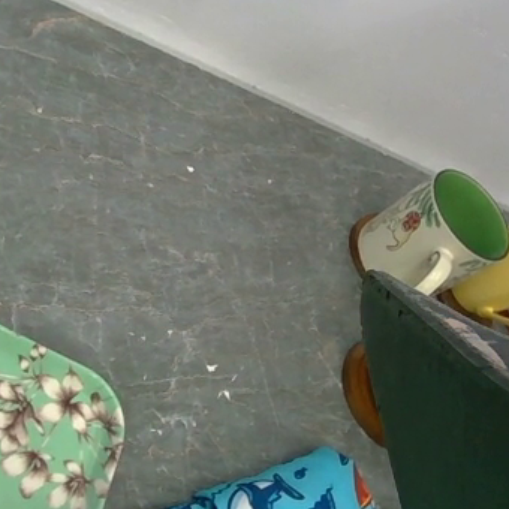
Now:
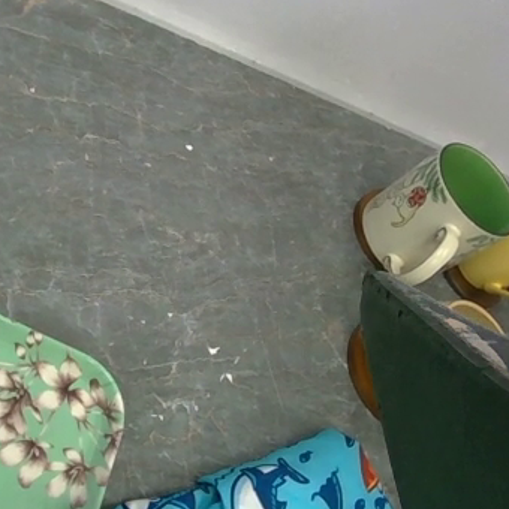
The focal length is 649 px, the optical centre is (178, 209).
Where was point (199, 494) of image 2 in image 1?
[196, 508]
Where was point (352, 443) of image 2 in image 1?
[346, 461]
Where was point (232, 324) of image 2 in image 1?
[230, 342]
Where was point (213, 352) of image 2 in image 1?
[211, 369]
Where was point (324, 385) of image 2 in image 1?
[319, 404]
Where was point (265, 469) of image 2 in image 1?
[261, 484]
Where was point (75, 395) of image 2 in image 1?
[76, 409]
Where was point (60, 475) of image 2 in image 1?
[61, 486]
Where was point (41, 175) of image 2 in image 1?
[46, 193]
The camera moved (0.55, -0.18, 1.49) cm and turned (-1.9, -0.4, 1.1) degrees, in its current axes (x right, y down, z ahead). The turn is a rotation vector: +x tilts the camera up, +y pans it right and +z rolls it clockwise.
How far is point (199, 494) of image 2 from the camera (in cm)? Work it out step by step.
In image 1: (196, 508)
Lens distortion: small
With the camera's turn undone = (196, 508) rotated by (1.9, 0.4, -1.1) degrees = (206, 482)
Disparity in y = 482 − 494 = -12 px
Pixels from centre = 482 − 209 = 273 px
Depth = (focal length × move down − pixels from centre × move ahead) / disparity = (649 × (-0.18) − 273 × 1.49) / (-12) = (-116.82 − 406.77) / (-12) = -523.59 / (-12) = 43.6 cm
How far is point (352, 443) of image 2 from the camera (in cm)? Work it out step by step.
In image 1: (346, 461)
Lens distortion: small
With the camera's turn undone = (346, 461) rotated by (1.9, 0.4, -1.1) degrees = (353, 434)
Disparity in y = 434 − 443 = -9 px, too small to triangulate
Estimated depth ≈ 51.0 cm
